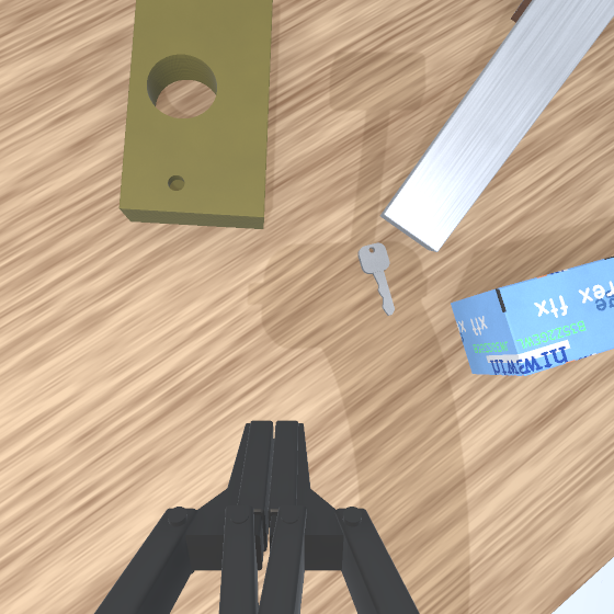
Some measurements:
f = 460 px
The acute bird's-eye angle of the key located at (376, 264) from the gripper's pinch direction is 75 degrees.
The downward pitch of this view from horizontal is 80 degrees.
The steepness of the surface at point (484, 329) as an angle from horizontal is 90 degrees.
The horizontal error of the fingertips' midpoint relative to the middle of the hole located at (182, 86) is 8 inches.
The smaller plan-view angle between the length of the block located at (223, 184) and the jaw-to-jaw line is 89 degrees.
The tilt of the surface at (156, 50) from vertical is 90 degrees.
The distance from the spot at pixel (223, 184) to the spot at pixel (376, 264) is 4 inches.
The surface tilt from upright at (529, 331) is 90 degrees.
